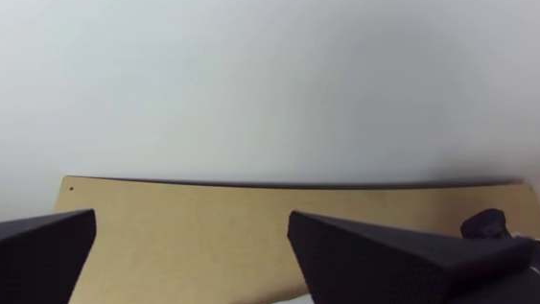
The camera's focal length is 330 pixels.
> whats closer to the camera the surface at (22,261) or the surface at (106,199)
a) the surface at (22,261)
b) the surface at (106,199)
a)
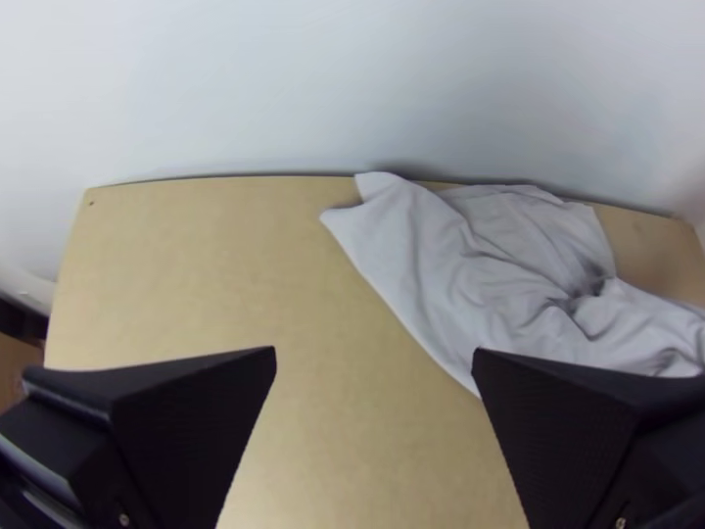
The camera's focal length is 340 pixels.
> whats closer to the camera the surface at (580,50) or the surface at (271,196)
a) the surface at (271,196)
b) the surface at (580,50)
b)
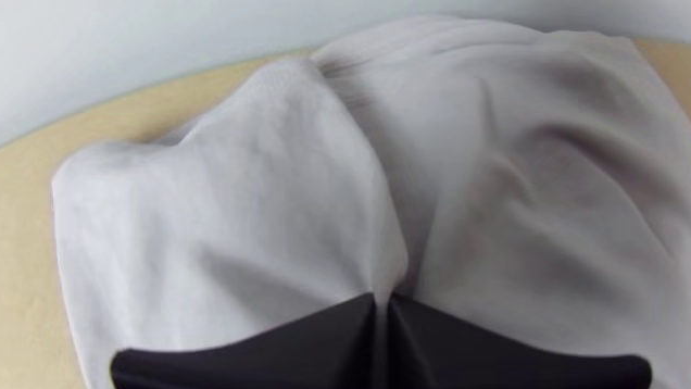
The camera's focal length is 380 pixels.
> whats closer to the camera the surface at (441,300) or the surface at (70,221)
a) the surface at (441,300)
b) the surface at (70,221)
a)
